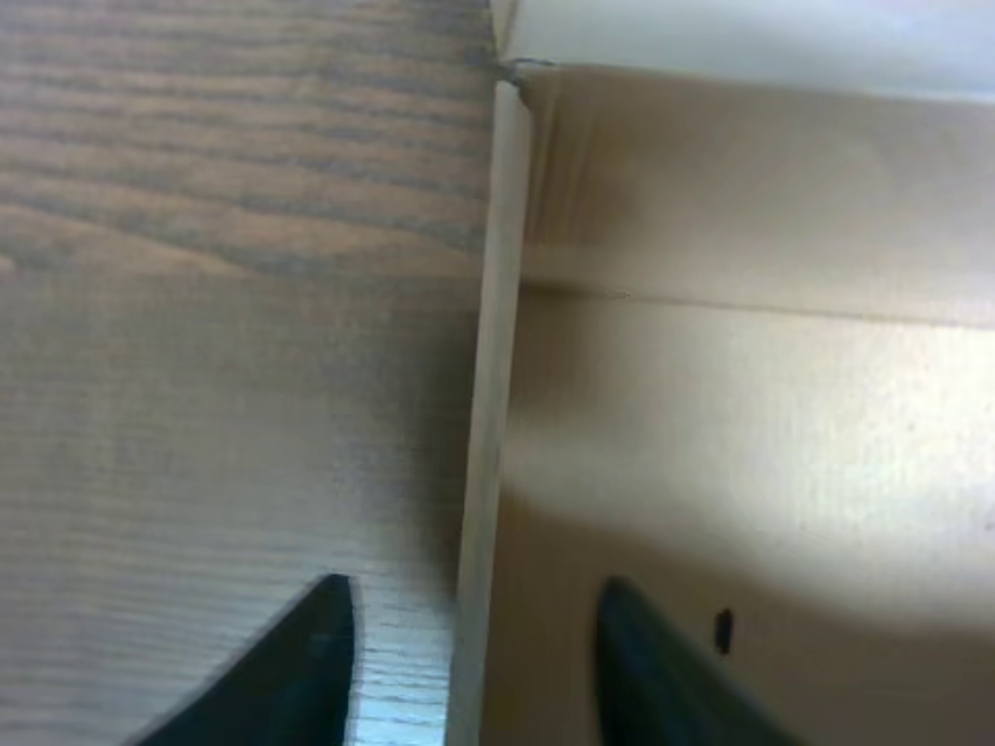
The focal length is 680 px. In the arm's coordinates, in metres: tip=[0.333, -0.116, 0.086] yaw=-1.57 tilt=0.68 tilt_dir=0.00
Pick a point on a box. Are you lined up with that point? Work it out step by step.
Box: pixel (803, 376)
Where the gripper would land, going straight down: (463, 570)
Gap right in the picture ≈ 0.099 m
Gap up in the picture ≈ 0.057 m
Picture right, in the arm's axes = (cos(yaw), sin(yaw)) = (cos(-1.57), sin(-1.57)) = (0.001, -1.000)
Picture up, in the arm's axes = (-sin(yaw), cos(yaw)) = (1.000, 0.001)
Move = gap right × picture right + gap up × picture up = 0.099 × (0.001, -1.000) + 0.057 × (1.000, 0.001) = (0.057, -0.099) m
Goal = tip + move = (0.333, -0.116) + (0.057, -0.099) = (0.390, -0.215) m
Distance to move = √(0.057² + (-0.099)²) = 0.114 m
Lined up (within 0.02 m)? 0.114 ≥ 0.02, so no
